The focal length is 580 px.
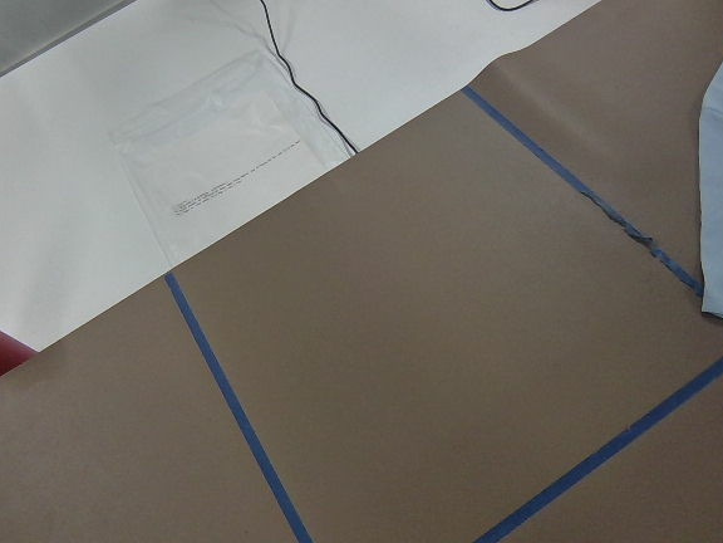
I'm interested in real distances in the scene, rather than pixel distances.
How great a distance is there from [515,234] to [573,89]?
0.200 meters

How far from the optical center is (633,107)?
0.628 m

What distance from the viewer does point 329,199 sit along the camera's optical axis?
0.645 metres

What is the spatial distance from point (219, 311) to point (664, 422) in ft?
1.381

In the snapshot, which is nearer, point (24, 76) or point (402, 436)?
point (402, 436)

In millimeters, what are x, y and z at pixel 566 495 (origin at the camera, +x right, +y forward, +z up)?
(161, 455, -176)

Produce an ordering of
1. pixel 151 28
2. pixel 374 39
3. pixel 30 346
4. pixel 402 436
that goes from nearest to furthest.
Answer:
pixel 402 436 < pixel 30 346 < pixel 374 39 < pixel 151 28

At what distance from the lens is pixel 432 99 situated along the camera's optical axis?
0.833 m

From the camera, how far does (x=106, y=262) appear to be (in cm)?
79.9

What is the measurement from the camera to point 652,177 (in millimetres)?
581

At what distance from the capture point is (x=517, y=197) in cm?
59.9

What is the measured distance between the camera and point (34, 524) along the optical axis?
1.723 feet

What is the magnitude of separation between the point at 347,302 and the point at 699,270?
32.4cm

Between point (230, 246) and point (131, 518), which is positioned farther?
point (230, 246)

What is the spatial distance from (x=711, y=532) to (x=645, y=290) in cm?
20.1

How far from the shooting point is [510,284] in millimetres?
553

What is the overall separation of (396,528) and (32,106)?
935 millimetres

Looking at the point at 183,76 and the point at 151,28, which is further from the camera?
the point at 151,28

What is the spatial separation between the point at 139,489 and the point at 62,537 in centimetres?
7.9

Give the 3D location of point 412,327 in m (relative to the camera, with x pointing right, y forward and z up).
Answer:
(0.048, 0.551, -0.053)

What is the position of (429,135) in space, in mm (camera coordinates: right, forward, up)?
(77, 663, 154)

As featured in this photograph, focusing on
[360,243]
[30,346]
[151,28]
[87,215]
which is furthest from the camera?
[151,28]

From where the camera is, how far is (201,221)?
80.2 cm
